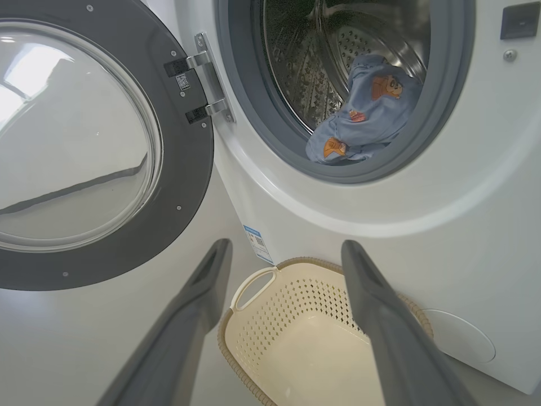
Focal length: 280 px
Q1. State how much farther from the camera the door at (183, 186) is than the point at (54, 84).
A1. ~0.128 m

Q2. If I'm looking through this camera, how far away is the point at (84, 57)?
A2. ~0.368 m

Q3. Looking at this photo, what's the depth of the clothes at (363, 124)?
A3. ~0.366 m

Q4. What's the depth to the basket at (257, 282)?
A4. ~0.505 m

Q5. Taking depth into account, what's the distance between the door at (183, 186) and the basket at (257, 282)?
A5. ~0.218 m

